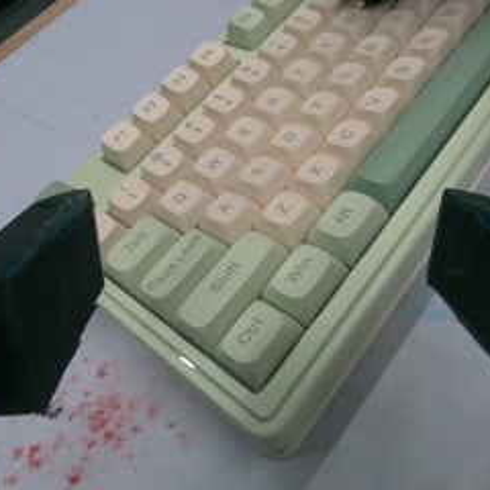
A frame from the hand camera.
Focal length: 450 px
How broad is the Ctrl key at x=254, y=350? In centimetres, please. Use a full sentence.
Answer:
The span of the Ctrl key at x=254, y=350 from edge to edge is 1.7 cm.
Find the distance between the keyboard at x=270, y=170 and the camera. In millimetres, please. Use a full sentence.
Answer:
The distance between the lens and the keyboard at x=270, y=170 is 158 mm.
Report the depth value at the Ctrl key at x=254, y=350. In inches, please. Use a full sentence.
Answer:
The Ctrl key at x=254, y=350 lies at roughly 4.8 in from the camera.
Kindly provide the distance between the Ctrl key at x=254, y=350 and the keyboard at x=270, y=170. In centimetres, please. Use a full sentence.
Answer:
The segment joining the Ctrl key at x=254, y=350 and the keyboard at x=270, y=170 has a length of 6.6 cm.
